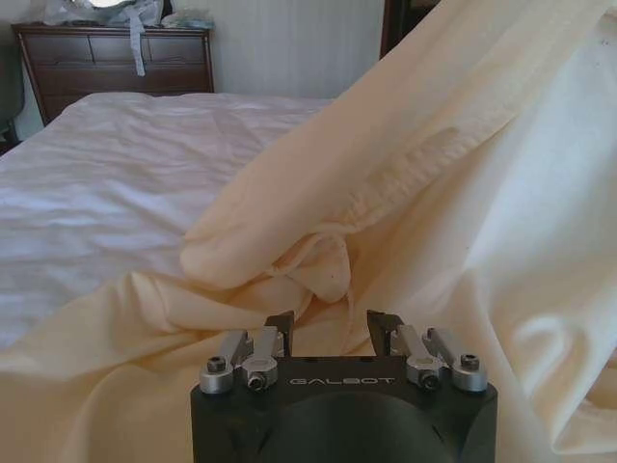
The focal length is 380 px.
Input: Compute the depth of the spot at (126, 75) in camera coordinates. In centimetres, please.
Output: That's 260.0 cm.
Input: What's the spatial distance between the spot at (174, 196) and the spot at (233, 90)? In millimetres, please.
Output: Around 3059 mm, point to point.
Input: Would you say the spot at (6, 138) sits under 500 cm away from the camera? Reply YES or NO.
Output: YES
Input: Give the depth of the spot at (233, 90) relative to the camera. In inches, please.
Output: Close to 129.2 in.
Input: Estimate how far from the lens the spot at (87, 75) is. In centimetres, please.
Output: That's 253.3 cm.
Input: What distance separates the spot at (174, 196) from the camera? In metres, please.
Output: 0.515 m or so.
